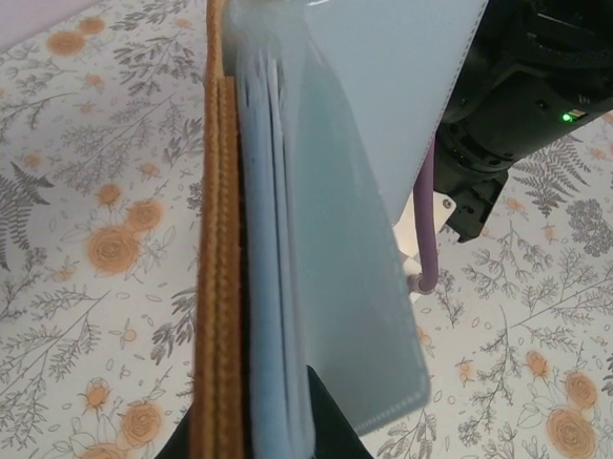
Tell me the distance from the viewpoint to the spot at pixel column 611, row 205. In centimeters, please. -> about 53 centimeters
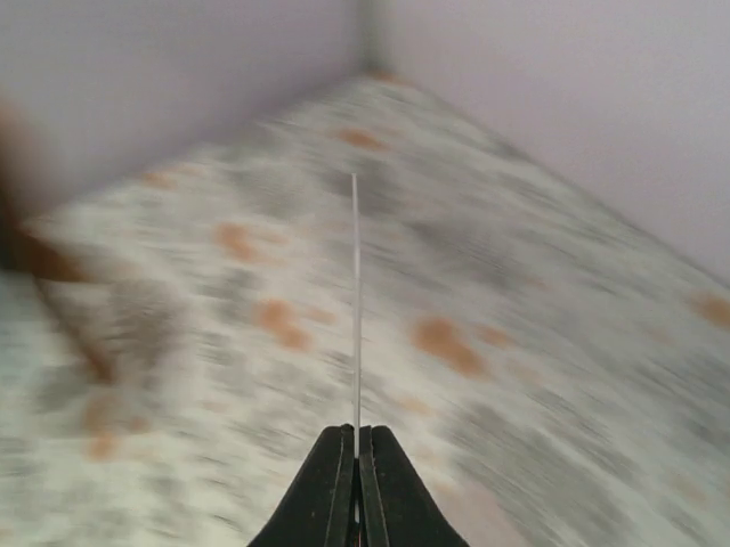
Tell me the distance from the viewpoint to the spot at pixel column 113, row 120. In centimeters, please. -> about 68 centimeters
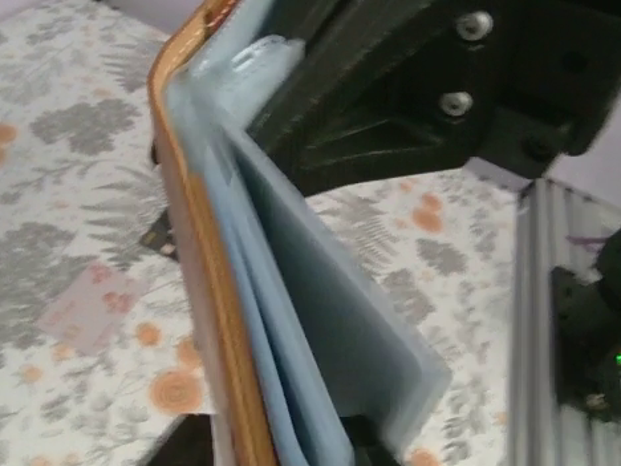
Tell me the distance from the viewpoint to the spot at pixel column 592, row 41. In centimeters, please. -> about 14 centimeters
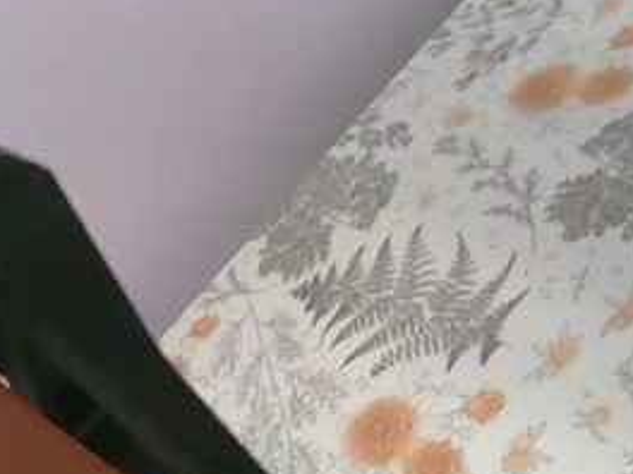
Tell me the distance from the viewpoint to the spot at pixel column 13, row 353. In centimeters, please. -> about 18 centimeters
